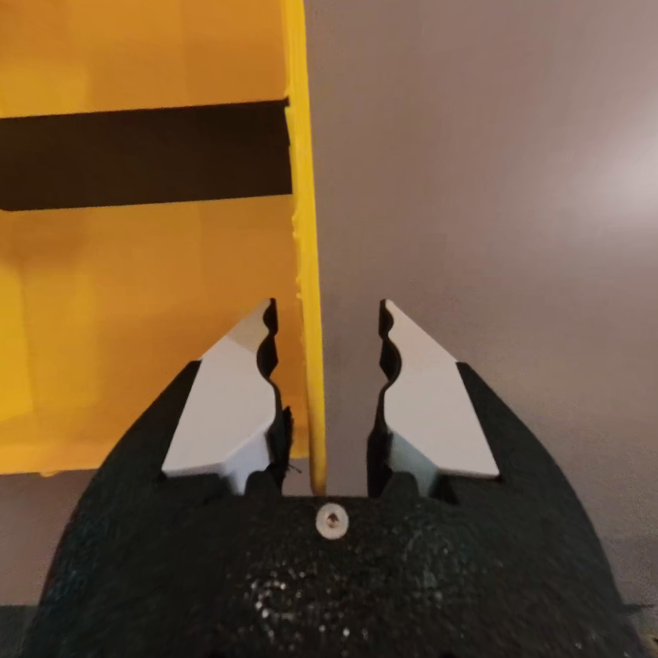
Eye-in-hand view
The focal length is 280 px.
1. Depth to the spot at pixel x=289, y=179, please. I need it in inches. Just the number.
6.1
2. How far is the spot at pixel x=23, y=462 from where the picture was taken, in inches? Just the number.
5.3
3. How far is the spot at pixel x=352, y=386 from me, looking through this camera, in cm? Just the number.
18.5
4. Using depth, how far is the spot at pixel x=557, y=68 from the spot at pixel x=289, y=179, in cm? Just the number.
18.9
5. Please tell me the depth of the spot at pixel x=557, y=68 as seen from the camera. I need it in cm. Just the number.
17.7
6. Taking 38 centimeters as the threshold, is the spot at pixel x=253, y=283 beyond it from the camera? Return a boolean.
False
